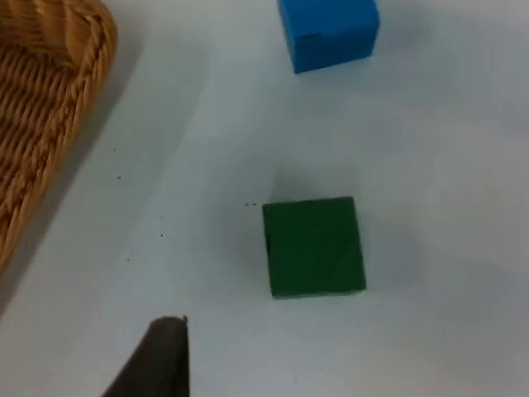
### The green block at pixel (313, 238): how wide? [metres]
That'd be about 0.048 m.

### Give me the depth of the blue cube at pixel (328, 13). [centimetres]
About 36.0 cm from the camera.

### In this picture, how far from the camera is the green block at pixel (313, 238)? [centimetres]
33.1 cm from the camera.

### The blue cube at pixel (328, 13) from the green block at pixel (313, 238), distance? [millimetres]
About 129 mm.

